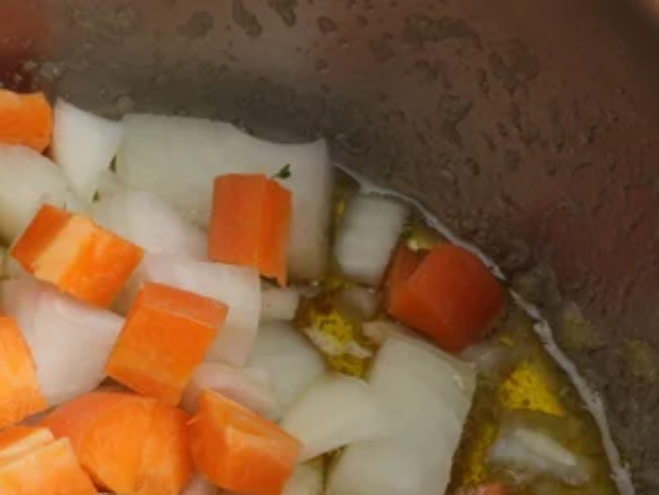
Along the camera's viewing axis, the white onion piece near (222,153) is 36.9 cm out.
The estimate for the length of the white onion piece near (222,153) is 3.8 cm.
